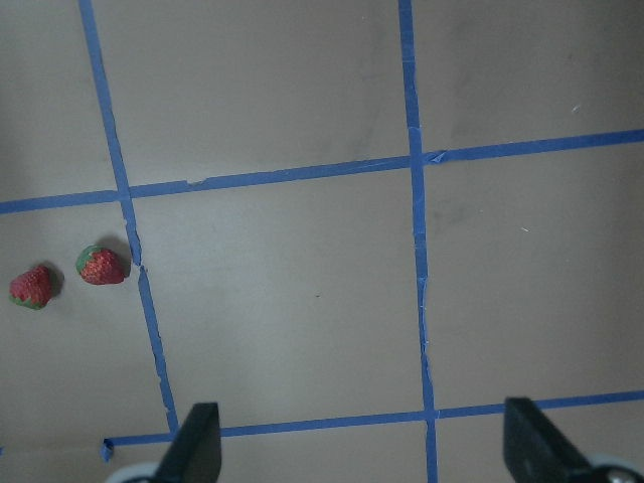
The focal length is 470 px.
Would you need to slide right to line up with the strawberry at (x=30, y=289)? Return a boolean. False
Along the gripper's forward direction, how far do the fingertips have left to the strawberry at (x=30, y=289) in mm? 220 millimeters
